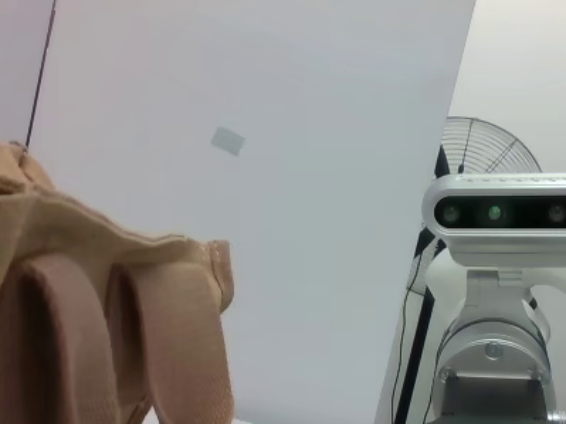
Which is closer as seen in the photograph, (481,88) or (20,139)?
(20,139)

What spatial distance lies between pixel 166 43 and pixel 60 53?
4.34 inches

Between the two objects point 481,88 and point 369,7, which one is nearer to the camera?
point 369,7

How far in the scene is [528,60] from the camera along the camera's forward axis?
2790mm

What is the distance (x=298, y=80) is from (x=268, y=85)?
30 mm

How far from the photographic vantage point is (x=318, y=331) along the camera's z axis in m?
0.85

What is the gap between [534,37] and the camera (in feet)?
9.14

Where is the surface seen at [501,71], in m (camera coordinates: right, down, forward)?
(0.706, -0.454, 2.809)

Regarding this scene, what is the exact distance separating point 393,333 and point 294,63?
282mm

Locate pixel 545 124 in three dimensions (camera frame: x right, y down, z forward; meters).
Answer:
(0.849, -0.285, 2.796)

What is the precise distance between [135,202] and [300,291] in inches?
7.48

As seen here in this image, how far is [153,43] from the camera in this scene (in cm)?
87.7

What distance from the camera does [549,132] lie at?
9.170 feet

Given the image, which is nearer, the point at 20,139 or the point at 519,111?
the point at 20,139

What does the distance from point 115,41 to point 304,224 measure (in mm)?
262

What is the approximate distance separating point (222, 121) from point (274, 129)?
0.05m

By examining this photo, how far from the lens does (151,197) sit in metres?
0.88

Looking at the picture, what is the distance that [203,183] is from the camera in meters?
0.87

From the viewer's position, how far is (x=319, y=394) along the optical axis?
2.796ft

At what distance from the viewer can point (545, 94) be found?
2.79 meters

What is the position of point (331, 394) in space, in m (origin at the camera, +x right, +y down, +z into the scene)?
(0.048, 0.183, 0.850)
